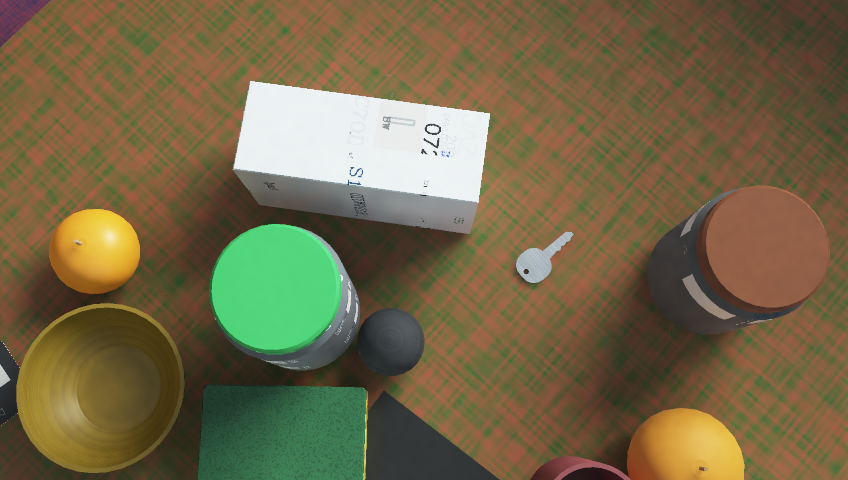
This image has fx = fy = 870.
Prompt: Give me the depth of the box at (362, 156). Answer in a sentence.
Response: In this image, the depth of the box at (362, 156) is roughly 56.9 cm.

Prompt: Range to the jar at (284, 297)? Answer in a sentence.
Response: The estimated depth of the jar at (284, 297) from the camera is 51.2 cm.

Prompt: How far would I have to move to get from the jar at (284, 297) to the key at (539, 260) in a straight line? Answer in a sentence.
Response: The actual distance between the jar at (284, 297) and the key at (539, 260) is close to 22.1 cm.

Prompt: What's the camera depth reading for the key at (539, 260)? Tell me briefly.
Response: The key at (539, 260) is at a depth of 65.3 cm.

